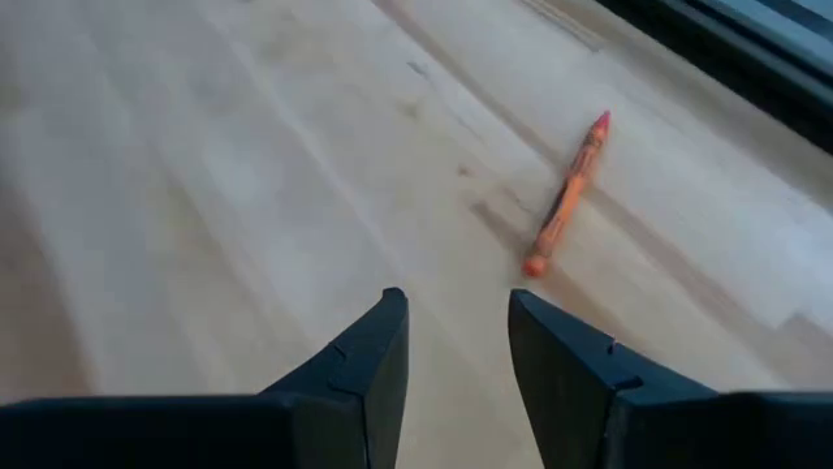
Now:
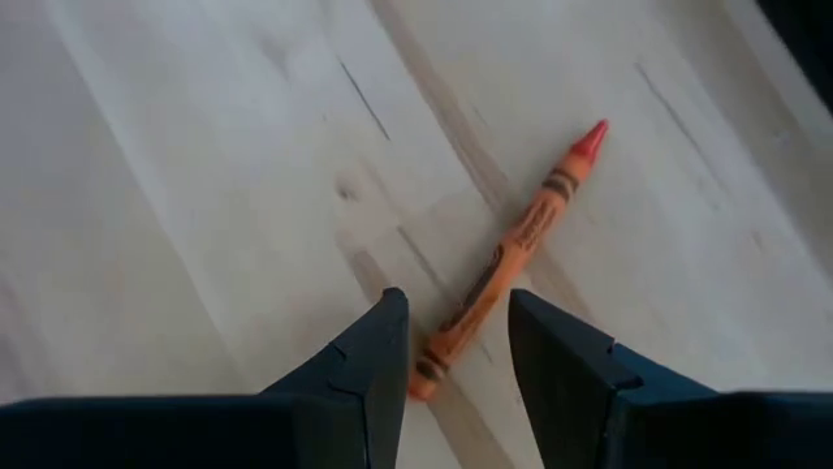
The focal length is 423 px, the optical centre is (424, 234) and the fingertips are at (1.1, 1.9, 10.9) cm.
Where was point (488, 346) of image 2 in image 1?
[576, 240]
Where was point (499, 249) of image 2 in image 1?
[564, 181]
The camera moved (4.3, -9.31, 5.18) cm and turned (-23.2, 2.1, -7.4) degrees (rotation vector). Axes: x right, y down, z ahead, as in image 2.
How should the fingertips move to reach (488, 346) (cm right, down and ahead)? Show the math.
In image 1: (576, 240)
Lens distortion: small
With the camera's turn undone = (576, 240) rotated by (23.2, -2.1, 7.4) degrees = (578, 82)
Parallax in y = 82 - 346 = -264 px
Pixels from centre = 82 - 234 = -152 px
Depth = (focal length × move down - pixels from centre × move ahead) / parallax = (423 × (-9.31) - (-152) × 5.18) / (-264) = (-3938.13 - (-787.36)) / (-264) = -3150.77 / (-264) = 11.9 cm
Right of the camera = (x - centre x) × depth / focal length = (488 - 424) × 11.9 / 423 = 1.8 cm
Down from the camera = (y - centre y) × depth / focal length = (346 - 234) × 11.9 / 423 = 3.2 cm
From the fingertips = (right, down, depth) - fingertips = (1.8, 3.2, 11.9) - (1.1, 1.9, 10.9) = (0.7, 1.3, 1.0) cm
If I closed now, would that point be between the fingertips? maybe
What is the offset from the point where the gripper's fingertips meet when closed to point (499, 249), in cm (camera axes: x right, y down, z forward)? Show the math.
In image 1: (564, 181)
Lens distortion: small
With the camera's turn undone = (564, 181) rotated by (23.2, -2.1, 7.4) degrees = (583, 11)
Parallax in y = 11 - 249 = -238 px
Pixels from centre = 11 - 234 = -223 px
Depth = (focal length × move down - pixels from centre × move ahead) / parallax = (423 × (-9.31) - (-223) × 5.18) / (-238) = (-3938.13 - (-1155.14)) / (-238) = -2782.99 / (-238) = 11.7 cm
Right of the camera = (x - centre x) × depth / focal length = (499 - 424) × 11.7 / 423 = 2.1 cm
Down from the camera = (y - centre y) × depth / focal length = (249 - 234) × 11.7 / 423 = 0.4 cm
From the fingertips = (right, down, depth) - fingertips = (2.1, 0.4, 11.7) - (1.1, 1.9, 10.9) = (1.0, -1.5, 0.8) cm
If I closed now, would that point be between the fingertips? maybe
